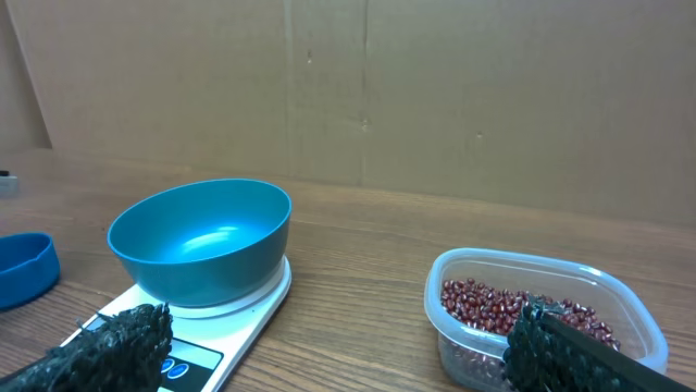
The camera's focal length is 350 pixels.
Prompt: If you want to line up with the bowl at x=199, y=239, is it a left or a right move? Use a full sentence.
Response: Aligning the TCP with the bowl at x=199, y=239 requires a shift to the left.

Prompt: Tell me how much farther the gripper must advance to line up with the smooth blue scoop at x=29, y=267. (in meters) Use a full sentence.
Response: Along the gripper's pointing direction, the smooth blue scoop at x=29, y=267 lies ahead of the fingertips by 0.228m.

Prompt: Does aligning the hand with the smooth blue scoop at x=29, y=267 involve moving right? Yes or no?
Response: No.

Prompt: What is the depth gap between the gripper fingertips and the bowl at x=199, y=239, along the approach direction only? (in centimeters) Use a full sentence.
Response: In the pointing direction, the distance still to close between the jaws and the bowl at x=199, y=239 is 27.6cm.

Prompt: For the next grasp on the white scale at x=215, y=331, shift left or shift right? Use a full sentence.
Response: In the photo, the white scale at x=215, y=331 is found to the left of the gripper.

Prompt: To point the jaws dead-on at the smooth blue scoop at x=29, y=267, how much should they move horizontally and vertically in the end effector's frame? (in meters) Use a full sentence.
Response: Aligning the claw with the smooth blue scoop at x=29, y=267 in the tool frame takes 0.333m left and 0.151m down.

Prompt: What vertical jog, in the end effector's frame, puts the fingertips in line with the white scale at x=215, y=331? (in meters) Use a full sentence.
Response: The TCP, moving up or down in the gripper's frame to center on the white scale at x=215, y=331, needs to go 0.169m down.

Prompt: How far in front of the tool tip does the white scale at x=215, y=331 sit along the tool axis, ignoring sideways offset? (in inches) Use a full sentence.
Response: Ignoring sideways offset, the white scale at x=215, y=331 is ahead of the fingertips along the tool axis by 6.3in.

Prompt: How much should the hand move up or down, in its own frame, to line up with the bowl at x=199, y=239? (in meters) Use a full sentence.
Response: The TCP, moving up or down in gripper coordinates to center on the bowl at x=199, y=239, needs to go 0.145m down.

